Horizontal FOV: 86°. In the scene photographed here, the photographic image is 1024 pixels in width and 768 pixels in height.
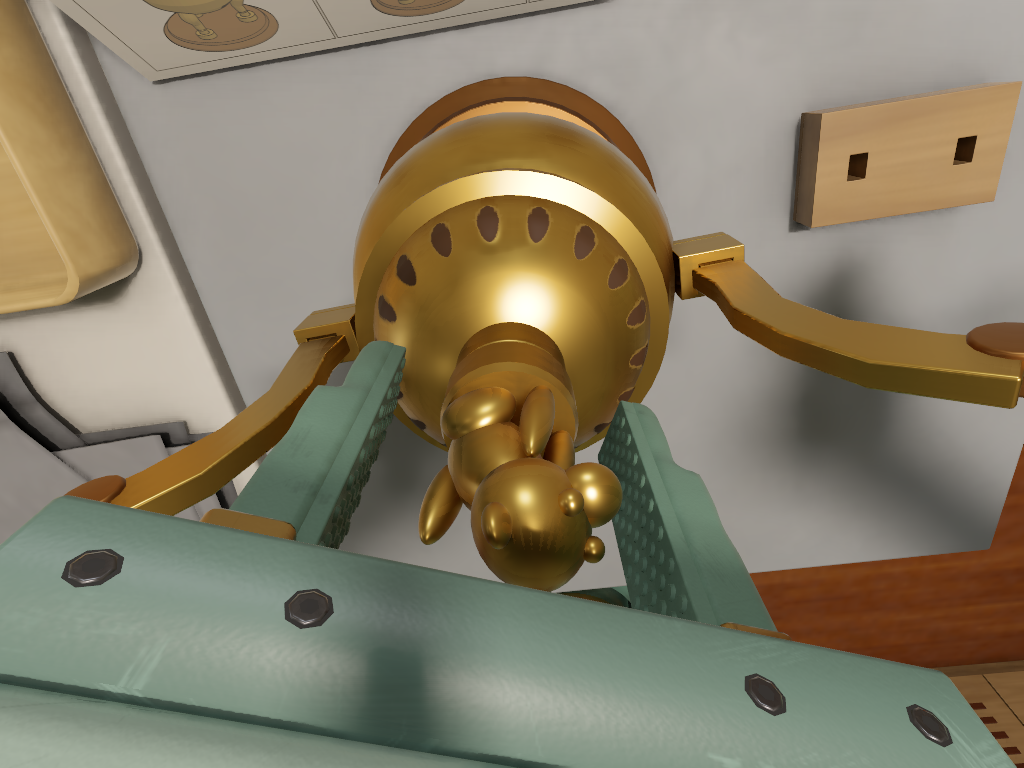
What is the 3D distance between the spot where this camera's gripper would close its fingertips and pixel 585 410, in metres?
0.037

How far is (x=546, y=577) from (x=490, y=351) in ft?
0.209

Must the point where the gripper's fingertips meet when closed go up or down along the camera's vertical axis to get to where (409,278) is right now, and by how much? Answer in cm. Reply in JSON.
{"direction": "up", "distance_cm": 3.8}

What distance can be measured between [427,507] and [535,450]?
0.027 meters

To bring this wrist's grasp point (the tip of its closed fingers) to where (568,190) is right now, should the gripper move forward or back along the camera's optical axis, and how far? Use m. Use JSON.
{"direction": "forward", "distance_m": 0.020}

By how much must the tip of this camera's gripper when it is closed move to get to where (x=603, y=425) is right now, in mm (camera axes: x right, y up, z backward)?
(34, -9, -41)

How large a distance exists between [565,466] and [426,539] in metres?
0.035

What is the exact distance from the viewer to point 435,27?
288 mm

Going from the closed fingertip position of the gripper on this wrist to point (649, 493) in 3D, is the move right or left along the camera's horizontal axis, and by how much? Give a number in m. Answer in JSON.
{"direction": "right", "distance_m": 0.031}

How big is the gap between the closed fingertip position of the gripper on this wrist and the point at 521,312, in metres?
0.029

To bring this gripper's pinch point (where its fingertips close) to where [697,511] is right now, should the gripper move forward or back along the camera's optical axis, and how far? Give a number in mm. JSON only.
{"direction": "back", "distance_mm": 41}

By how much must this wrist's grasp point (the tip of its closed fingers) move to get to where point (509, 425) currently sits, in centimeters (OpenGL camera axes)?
(0.1, -0.4, 2.7)

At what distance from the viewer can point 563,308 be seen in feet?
0.534

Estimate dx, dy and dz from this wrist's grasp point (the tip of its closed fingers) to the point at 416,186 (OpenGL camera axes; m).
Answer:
(-0.033, 0.078, -0.047)

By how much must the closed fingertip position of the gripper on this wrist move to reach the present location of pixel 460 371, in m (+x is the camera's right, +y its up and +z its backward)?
(-0.012, 0.009, 0.010)

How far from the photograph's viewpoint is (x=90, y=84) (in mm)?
310

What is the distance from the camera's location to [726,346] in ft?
1.233

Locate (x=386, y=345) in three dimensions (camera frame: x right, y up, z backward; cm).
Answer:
(-3.2, 1.0, -14.0)

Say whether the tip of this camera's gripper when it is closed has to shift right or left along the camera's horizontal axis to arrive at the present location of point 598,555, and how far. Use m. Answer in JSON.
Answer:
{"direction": "right", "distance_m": 0.017}

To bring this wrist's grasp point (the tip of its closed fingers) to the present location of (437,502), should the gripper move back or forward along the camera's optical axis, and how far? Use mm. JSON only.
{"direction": "back", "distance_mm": 34}
